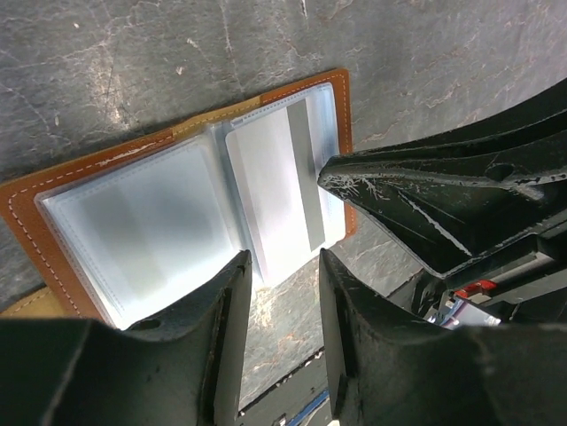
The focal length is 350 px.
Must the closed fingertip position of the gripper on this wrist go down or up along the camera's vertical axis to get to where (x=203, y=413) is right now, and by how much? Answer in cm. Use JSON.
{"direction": "down", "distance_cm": 2.1}

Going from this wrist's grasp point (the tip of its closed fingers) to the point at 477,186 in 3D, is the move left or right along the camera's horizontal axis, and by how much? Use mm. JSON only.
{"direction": "right", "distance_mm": 76}

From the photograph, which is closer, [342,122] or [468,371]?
[468,371]

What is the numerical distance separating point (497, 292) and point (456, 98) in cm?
18.1

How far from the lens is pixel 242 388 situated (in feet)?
0.753

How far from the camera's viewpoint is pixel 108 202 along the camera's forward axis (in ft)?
0.390

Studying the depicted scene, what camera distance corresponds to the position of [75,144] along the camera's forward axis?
113 mm

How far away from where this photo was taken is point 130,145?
12.1 centimetres

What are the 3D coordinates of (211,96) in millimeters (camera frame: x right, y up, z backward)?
(-31, 47, -139)

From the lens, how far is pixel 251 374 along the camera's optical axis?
22.9 cm

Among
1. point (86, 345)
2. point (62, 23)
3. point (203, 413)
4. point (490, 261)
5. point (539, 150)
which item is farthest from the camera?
point (490, 261)

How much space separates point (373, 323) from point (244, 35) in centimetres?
12.0

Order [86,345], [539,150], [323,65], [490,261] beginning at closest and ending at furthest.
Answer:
[86,345] < [539,150] < [490,261] < [323,65]

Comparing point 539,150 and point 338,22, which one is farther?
point 338,22

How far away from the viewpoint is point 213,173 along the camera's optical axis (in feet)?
0.471

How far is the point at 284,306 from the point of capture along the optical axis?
0.743 feet

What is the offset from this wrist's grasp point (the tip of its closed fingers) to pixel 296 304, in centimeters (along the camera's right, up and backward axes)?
(0.7, -4.2, -8.6)

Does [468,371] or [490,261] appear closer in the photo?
[468,371]

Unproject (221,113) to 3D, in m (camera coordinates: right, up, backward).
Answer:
(-0.027, 0.041, -0.142)

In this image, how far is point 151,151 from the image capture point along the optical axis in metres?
0.125

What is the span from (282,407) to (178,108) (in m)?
0.243

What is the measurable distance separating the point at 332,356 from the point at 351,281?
22 mm

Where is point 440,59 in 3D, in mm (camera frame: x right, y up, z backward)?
(106, 108, -241)

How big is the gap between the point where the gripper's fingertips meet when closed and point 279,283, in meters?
0.050

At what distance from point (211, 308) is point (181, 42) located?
95 mm

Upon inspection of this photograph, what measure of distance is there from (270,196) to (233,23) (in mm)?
75

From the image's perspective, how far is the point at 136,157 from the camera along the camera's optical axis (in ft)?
0.402
